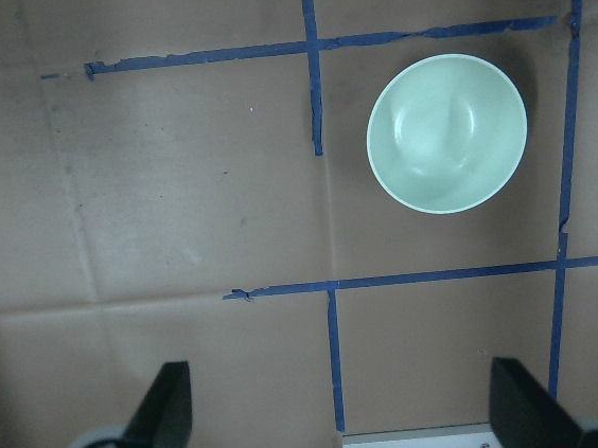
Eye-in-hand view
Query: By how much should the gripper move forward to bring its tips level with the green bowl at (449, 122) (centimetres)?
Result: Looks like 30.9cm.
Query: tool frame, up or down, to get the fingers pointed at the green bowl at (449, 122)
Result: For pointing at the green bowl at (449, 122), the required vertical shift in the gripper frame is up.
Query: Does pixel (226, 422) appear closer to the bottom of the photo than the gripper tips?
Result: Yes.
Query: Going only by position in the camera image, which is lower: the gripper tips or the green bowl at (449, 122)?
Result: In the camera image, the gripper tips appear lower than the green bowl at (449, 122).
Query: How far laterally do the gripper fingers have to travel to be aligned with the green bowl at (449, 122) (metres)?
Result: 0.125m right to line up with the green bowl at (449, 122).
